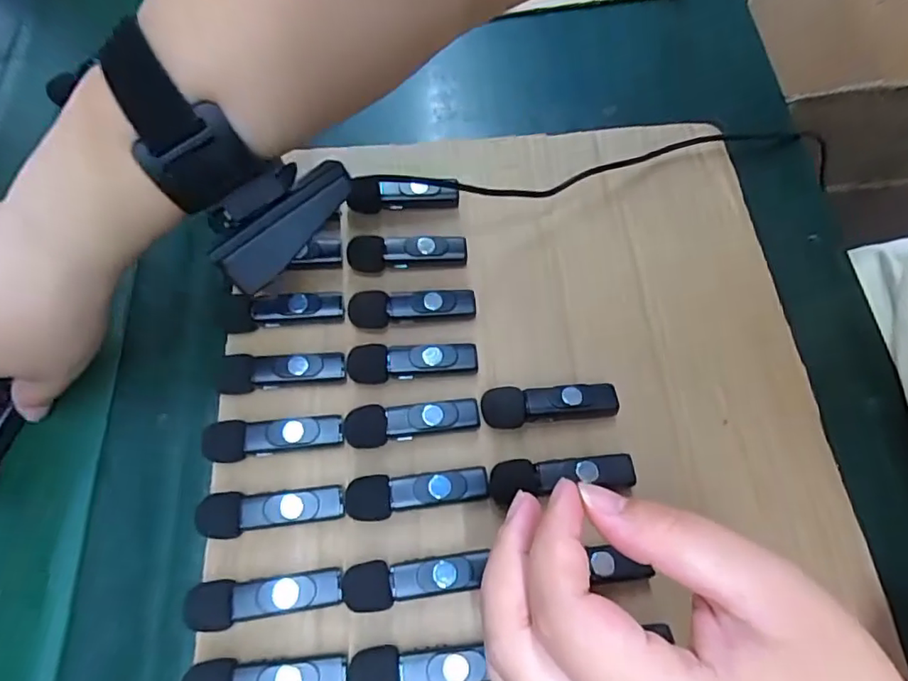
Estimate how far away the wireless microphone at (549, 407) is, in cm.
27.7
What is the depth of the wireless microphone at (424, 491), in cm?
26.1
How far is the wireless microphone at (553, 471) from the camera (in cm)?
26.3
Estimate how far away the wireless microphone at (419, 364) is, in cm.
28.7
